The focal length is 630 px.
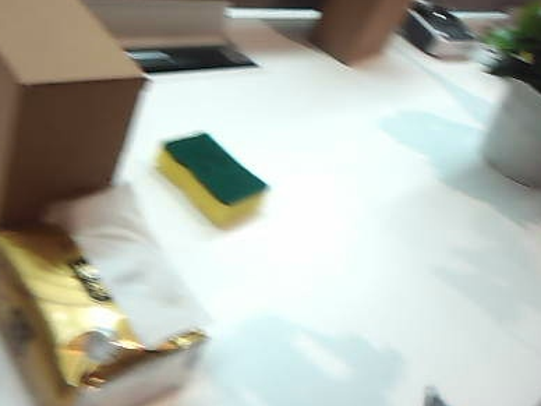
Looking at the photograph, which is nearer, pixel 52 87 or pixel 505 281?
pixel 52 87

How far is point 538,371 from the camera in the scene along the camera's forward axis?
644 millimetres

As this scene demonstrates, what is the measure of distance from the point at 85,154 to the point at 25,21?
98 mm

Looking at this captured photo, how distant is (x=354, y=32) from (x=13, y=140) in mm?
780

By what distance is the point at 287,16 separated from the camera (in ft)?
3.811

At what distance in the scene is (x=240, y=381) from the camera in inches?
19.15

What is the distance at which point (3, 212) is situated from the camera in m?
0.423

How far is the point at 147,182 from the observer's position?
62.2cm

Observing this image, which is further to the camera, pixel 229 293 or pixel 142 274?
pixel 229 293

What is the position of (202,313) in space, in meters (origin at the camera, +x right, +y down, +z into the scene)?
(-0.050, 0.080, 0.466)

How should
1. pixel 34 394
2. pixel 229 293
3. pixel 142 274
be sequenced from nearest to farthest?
pixel 34 394 → pixel 142 274 → pixel 229 293

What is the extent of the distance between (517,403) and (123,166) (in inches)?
16.86

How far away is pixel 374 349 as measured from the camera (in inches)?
22.52

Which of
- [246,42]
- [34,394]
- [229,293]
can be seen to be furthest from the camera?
[246,42]

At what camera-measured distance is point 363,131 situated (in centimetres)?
90.6

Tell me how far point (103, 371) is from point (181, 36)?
641 mm

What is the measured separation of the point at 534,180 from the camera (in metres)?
0.970

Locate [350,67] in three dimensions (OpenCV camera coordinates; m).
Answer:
(0.137, -0.232, 1.080)

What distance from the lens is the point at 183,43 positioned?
35.44 inches

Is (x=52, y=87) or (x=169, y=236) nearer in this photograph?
(x=52, y=87)

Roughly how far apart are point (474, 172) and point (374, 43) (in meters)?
0.319

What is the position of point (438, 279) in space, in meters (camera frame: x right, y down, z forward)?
(0.179, 0.081, 0.695)

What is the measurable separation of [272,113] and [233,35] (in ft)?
0.728
